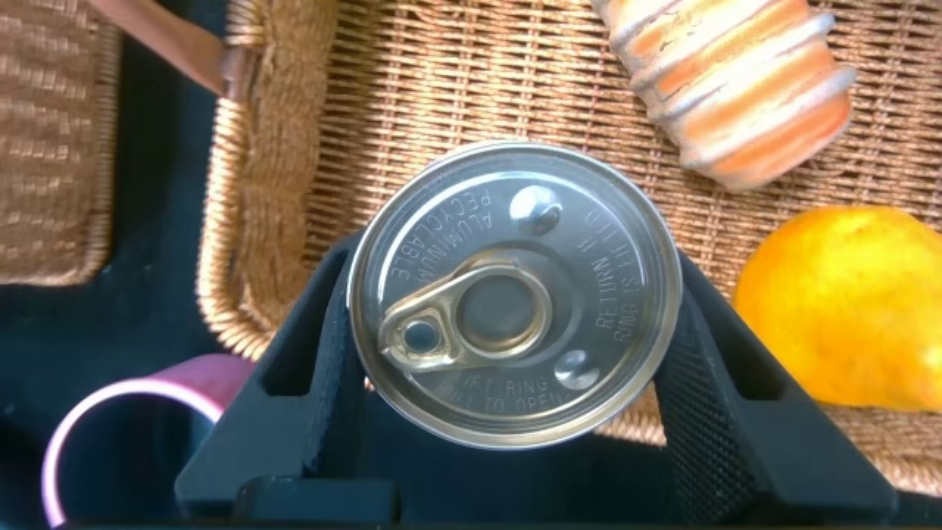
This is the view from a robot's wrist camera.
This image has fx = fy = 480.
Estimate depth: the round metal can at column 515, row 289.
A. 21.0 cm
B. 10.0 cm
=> B
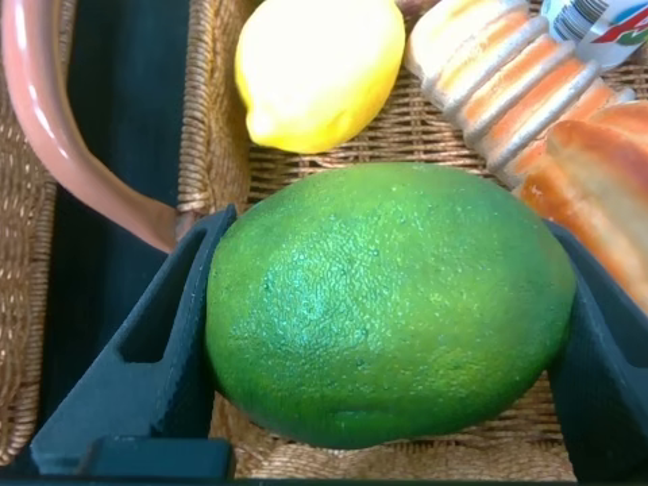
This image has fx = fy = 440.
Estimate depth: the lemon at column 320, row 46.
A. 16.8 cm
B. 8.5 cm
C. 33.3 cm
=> A
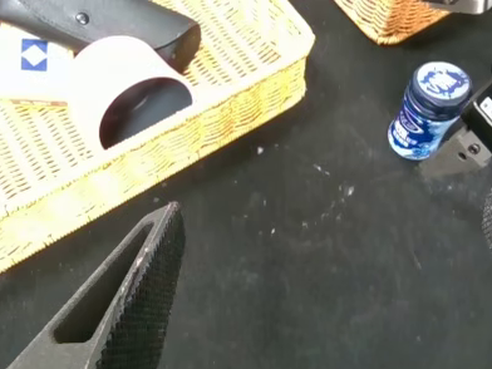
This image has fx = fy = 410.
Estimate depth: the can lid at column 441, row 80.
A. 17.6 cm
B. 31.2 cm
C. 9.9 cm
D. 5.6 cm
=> B
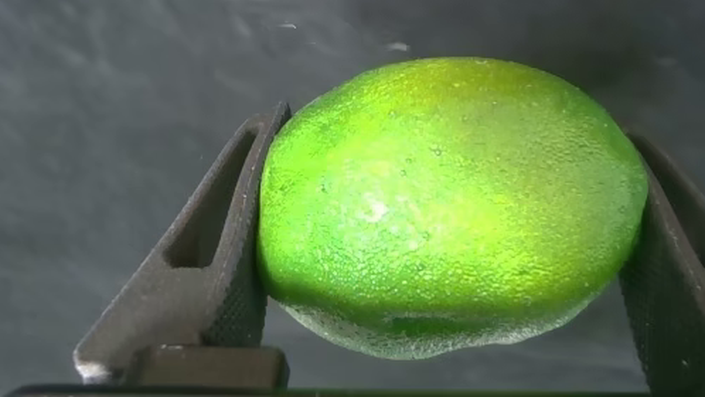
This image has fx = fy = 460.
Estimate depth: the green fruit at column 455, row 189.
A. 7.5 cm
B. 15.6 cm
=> A
